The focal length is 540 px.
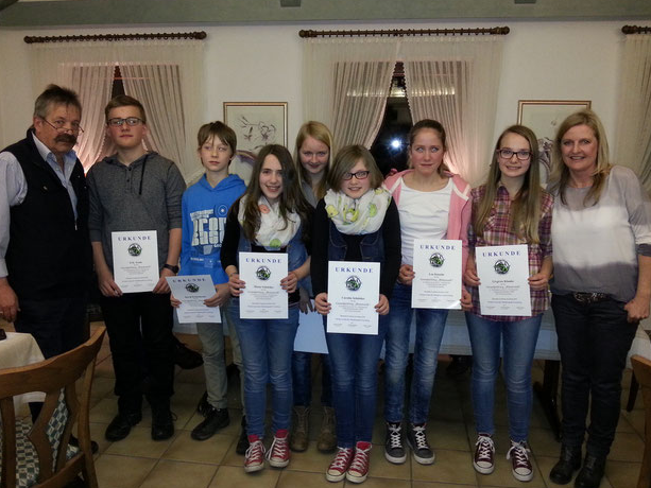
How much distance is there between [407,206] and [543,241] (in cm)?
57

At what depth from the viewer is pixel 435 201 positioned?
223cm

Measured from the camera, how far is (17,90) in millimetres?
5222

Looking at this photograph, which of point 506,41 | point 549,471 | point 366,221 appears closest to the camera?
point 366,221

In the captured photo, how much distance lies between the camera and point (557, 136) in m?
2.24

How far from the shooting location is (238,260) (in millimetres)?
2262

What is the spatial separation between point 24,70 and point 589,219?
5253 mm

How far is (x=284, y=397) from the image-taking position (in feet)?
7.73

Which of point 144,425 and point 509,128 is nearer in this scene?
point 509,128

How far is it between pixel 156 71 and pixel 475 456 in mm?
4296

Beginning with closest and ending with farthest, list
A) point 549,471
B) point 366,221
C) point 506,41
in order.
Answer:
point 366,221 < point 549,471 < point 506,41

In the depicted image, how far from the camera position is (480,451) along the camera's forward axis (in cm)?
246

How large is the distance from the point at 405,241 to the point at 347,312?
40 centimetres

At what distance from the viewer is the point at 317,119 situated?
4924 millimetres

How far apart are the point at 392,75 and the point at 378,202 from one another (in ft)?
10.3

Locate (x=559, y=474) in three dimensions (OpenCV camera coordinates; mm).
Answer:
(1028, 1018, 2370)

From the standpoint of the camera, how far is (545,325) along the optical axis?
274 centimetres

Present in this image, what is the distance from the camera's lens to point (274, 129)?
198 inches

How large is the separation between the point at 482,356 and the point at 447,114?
3054mm

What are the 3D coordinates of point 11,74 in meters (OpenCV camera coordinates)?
(-3.08, -1.66, 5.20)

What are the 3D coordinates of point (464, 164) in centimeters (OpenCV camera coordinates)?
(126, -71, 489)

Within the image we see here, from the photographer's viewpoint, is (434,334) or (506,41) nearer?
(434,334)

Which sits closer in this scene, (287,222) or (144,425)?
(287,222)
